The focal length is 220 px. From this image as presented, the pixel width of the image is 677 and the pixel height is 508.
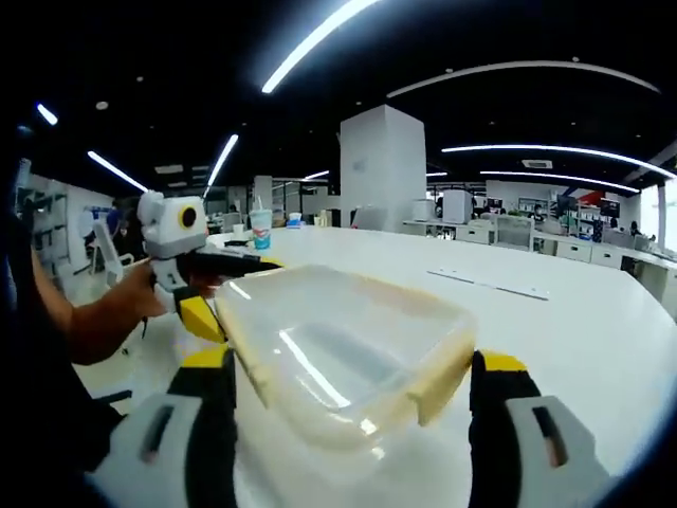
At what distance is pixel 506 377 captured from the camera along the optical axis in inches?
2.59

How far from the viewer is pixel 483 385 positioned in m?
0.067

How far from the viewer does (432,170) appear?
5335 mm

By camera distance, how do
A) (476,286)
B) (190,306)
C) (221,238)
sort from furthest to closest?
1. (221,238)
2. (476,286)
3. (190,306)

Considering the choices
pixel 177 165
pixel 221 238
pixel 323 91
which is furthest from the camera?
pixel 177 165

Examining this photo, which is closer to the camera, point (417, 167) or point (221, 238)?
point (221, 238)

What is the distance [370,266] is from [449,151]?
17.712ft

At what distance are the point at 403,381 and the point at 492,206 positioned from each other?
6604 millimetres

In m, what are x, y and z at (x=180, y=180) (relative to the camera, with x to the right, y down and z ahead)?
(-5.406, -2.448, 5.277)

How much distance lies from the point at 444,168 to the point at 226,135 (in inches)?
208.51

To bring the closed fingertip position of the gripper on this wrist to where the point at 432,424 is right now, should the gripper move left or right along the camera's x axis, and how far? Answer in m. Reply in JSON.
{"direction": "right", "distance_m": 0.046}

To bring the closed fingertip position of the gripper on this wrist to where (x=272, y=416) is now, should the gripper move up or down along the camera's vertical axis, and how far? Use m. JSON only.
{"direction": "down", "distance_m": 0.061}

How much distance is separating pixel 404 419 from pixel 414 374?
0.020 m

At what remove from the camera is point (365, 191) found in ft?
10.540

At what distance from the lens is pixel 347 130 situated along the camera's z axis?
3343 mm

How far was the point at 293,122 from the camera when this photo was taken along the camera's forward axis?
138.64 inches

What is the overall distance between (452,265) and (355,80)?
9.782 feet

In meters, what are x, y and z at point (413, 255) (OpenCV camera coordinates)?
(0.197, -0.005, 0.681)

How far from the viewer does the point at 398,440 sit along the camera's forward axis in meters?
0.107

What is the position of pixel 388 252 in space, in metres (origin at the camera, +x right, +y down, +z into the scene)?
(0.130, -0.016, 0.745)

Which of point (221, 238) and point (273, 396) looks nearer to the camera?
point (273, 396)

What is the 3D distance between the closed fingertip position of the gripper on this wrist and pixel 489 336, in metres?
0.187

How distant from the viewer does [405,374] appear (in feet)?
0.262

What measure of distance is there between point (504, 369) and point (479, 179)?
6619 millimetres

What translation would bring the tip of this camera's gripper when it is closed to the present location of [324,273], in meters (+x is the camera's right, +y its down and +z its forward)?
(-0.037, -0.039, 0.095)

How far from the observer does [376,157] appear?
2.995m

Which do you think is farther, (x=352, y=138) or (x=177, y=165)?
(x=177, y=165)
